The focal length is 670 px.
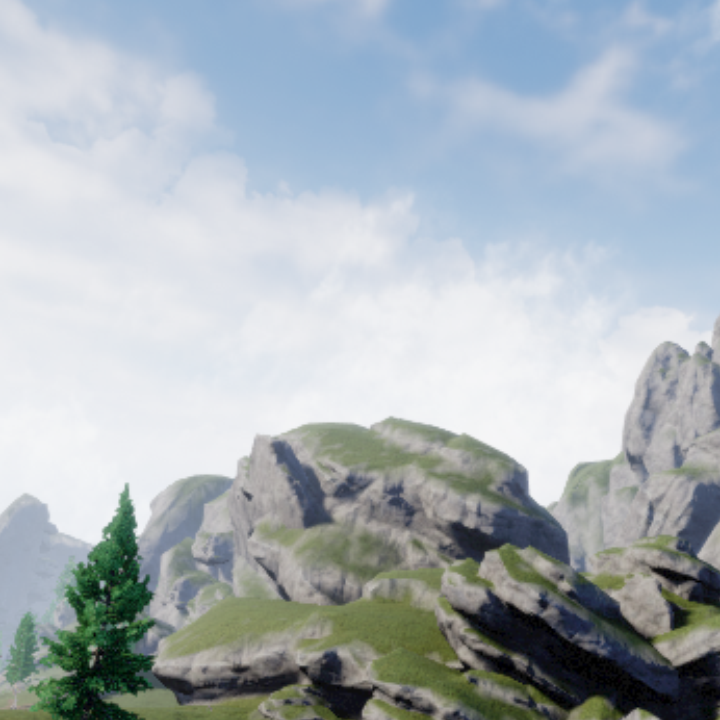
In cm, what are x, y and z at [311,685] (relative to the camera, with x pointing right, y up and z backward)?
(-399, -2722, -5124)

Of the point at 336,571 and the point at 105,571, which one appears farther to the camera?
the point at 336,571

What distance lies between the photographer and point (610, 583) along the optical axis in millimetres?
58716

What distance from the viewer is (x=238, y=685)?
55055 mm

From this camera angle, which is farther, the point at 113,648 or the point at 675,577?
the point at 675,577

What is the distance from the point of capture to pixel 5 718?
42.7 m

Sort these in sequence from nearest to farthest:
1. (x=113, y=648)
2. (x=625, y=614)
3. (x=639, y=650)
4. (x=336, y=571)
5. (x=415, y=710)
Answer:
1. (x=113, y=648)
2. (x=415, y=710)
3. (x=639, y=650)
4. (x=625, y=614)
5. (x=336, y=571)

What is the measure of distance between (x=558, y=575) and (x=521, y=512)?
24.2 metres

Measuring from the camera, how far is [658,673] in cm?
4550

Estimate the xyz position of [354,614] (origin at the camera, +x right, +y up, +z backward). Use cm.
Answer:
(-43, -2379, -5766)

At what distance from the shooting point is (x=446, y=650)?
5245 centimetres

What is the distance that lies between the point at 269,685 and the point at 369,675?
40.2ft

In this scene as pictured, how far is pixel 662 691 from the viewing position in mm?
45049

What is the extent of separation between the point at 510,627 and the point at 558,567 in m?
6.15

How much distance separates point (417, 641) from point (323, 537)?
2525 centimetres

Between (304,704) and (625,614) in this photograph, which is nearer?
(304,704)

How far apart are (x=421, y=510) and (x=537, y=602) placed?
101 ft

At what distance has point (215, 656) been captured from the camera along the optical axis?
2228 inches

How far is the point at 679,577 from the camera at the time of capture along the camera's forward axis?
55.5 metres

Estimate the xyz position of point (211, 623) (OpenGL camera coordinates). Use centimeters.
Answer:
(-1458, -2654, -6258)

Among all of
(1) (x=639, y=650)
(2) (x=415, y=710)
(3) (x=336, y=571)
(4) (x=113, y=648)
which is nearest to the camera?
(4) (x=113, y=648)

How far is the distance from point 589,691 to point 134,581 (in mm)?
36614

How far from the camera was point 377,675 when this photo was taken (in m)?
45.8
